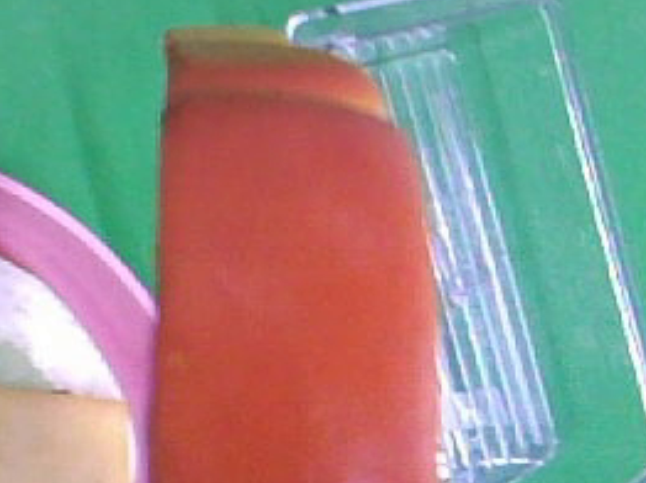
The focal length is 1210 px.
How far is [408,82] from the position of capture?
0.46 m

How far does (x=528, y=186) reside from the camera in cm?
50.3

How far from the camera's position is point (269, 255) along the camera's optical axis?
74mm

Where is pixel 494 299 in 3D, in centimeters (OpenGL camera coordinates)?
(6.7, -2.3, -47.9)

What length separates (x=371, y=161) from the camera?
0.08 m

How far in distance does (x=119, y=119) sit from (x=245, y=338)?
0.30 meters

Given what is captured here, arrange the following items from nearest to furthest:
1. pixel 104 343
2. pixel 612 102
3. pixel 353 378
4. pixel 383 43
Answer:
pixel 353 378 < pixel 104 343 < pixel 383 43 < pixel 612 102

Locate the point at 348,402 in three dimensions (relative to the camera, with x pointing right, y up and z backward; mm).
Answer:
(2, -10, -73)

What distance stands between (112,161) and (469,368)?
171 millimetres

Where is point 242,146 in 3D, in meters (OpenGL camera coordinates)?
(-0.005, 0.006, -0.078)

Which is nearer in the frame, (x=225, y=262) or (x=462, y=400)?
(x=225, y=262)

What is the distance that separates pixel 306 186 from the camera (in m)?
0.08

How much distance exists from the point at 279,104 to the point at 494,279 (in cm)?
40.5

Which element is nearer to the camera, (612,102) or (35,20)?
(35,20)

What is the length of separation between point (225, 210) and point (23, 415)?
234 mm

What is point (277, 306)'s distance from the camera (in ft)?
0.24

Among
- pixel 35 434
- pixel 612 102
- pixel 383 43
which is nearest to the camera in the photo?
pixel 35 434

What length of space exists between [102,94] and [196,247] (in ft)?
0.98

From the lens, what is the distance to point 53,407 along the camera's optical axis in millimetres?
301

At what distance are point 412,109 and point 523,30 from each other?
0.06m

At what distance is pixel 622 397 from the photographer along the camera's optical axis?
0.48 meters

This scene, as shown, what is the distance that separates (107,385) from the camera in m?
0.32

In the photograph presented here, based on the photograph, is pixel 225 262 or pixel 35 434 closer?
pixel 225 262
